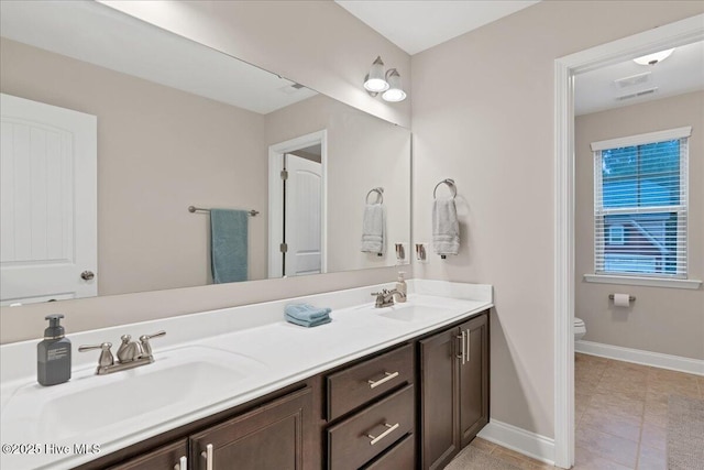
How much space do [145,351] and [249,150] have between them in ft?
2.95

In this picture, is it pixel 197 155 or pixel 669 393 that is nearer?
pixel 197 155

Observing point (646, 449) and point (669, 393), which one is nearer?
point (646, 449)

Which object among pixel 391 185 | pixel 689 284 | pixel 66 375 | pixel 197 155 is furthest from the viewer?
pixel 689 284

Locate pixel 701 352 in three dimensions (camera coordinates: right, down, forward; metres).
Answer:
(3.04, 1.02, 3.14)

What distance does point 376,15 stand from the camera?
2.10m

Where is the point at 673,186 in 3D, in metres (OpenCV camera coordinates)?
(2.95, -0.44, 3.31)

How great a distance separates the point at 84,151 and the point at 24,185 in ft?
0.62

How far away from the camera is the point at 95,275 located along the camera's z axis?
119 centimetres

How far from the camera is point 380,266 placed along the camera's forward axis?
7.57 ft

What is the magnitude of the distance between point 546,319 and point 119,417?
77.1 inches

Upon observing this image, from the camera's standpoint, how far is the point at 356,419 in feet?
4.12

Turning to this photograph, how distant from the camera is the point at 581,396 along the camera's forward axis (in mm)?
2734

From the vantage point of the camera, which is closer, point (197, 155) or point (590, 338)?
point (197, 155)

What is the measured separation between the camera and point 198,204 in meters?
1.43

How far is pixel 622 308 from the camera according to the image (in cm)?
355

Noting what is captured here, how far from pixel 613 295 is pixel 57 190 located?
14.3ft

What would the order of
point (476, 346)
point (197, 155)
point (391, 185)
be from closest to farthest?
point (197, 155)
point (476, 346)
point (391, 185)

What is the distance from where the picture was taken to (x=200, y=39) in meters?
1.41

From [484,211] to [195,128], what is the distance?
1.64m

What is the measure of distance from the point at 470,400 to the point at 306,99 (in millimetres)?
1796

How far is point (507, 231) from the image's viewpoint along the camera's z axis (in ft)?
6.91

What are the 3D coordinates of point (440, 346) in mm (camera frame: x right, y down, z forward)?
(409, 513, 1666)
